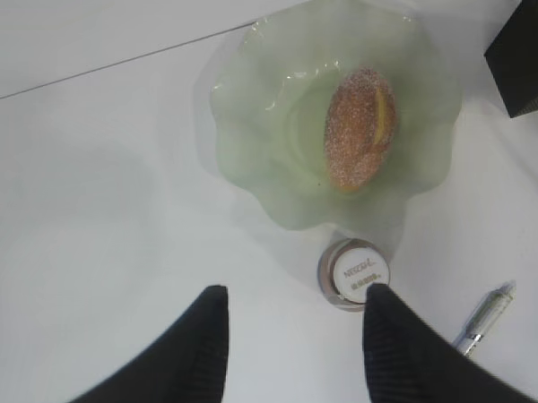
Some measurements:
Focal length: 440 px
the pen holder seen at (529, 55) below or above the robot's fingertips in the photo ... above
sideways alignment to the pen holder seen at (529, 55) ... 8 inches to the right
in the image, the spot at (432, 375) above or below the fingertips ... below
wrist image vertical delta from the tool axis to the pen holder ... 2 inches up
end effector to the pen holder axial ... 11 inches
